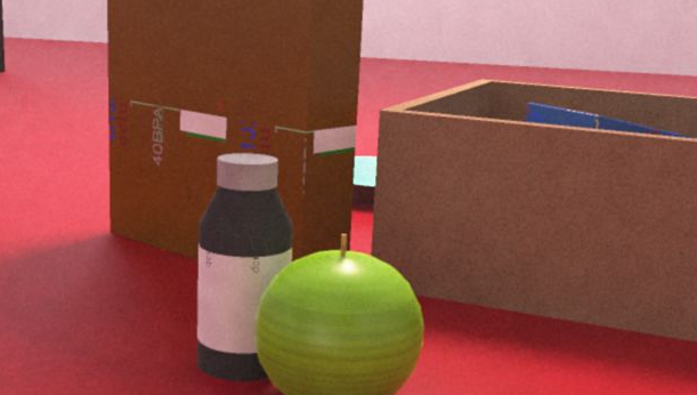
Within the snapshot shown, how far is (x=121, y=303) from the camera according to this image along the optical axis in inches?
21.97

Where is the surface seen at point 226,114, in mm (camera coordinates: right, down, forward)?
(-82, -56, 613)

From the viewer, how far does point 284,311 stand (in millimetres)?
401

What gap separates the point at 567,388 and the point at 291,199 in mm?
216

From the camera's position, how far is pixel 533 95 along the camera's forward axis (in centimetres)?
83.8

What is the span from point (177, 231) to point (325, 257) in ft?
0.88

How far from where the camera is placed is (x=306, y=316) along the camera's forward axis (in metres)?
0.39

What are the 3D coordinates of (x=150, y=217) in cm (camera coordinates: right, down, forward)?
(-14.8, 1.5, 67.9)

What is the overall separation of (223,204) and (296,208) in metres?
0.14

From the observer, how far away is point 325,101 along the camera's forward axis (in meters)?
0.58

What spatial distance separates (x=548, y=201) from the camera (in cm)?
56.0

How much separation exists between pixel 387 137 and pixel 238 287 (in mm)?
185

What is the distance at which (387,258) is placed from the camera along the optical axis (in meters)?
0.61

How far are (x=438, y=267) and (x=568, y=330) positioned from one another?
93 mm

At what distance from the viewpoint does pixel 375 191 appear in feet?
1.97

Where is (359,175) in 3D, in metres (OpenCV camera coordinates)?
(0.012, -0.023, 0.947)

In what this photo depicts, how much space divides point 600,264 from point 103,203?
0.45m

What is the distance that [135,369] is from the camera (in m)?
0.46

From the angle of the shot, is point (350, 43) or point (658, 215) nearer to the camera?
point (658, 215)
